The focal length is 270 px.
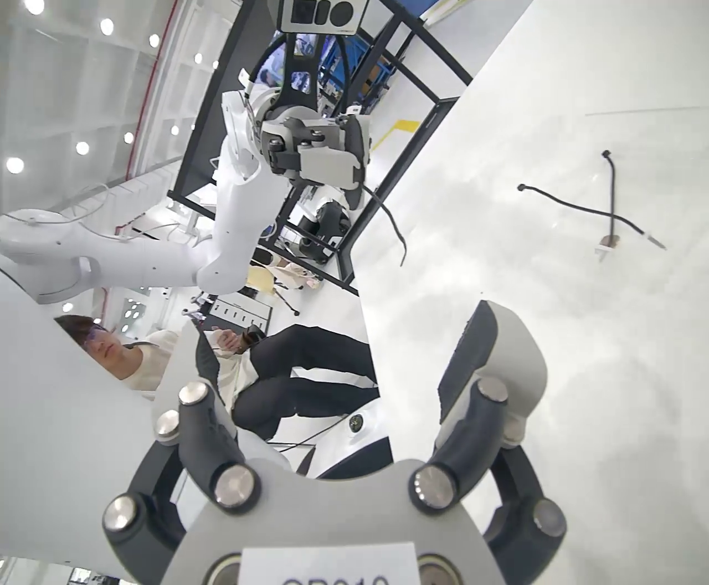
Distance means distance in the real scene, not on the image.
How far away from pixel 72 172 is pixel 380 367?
3.92 m

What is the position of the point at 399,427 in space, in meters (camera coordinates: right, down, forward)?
(0.051, 0.141, 0.269)

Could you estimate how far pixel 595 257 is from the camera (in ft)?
0.61

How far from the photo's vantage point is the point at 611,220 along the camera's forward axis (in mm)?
185

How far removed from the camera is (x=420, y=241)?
38.0 cm

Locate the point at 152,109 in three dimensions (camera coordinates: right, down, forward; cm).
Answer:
(-230.1, -207.9, 309.1)

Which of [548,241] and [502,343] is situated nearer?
[502,343]

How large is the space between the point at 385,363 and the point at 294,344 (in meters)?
0.58

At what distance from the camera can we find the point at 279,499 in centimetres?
5.7

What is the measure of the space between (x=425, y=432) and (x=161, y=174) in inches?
176.53

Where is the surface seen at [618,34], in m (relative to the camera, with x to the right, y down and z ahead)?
(0.275, -0.254, 0.235)

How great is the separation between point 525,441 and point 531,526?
0.470 feet

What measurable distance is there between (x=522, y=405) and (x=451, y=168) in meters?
0.40

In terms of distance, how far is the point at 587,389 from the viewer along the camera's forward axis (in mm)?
158

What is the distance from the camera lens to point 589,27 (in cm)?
27.3

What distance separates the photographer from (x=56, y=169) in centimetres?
243.6

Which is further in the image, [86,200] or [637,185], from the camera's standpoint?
[86,200]

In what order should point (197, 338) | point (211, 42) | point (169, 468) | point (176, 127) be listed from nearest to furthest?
1. point (169, 468)
2. point (197, 338)
3. point (211, 42)
4. point (176, 127)

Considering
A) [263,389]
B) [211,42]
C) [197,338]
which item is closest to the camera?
[197,338]

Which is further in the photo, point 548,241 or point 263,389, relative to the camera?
point 263,389

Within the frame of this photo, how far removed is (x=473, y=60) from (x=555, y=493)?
7.523 feet

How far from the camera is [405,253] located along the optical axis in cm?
39.7

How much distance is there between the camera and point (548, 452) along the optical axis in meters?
0.16
